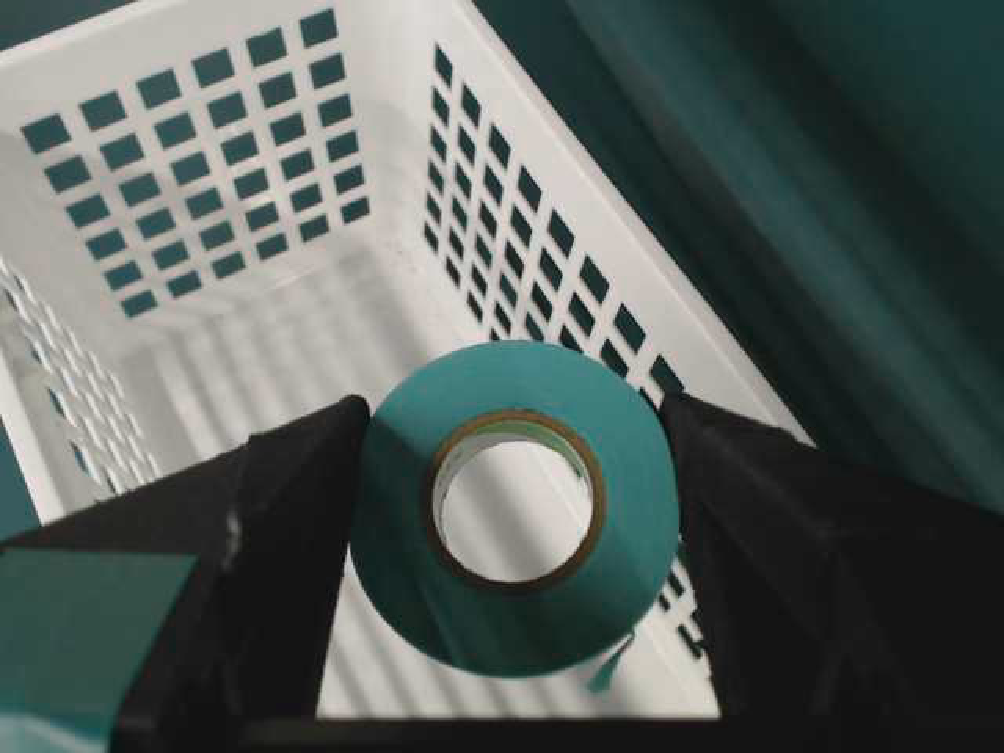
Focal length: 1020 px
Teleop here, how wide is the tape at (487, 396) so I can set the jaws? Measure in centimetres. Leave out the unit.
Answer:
4.4
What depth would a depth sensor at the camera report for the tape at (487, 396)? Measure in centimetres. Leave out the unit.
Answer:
14.8
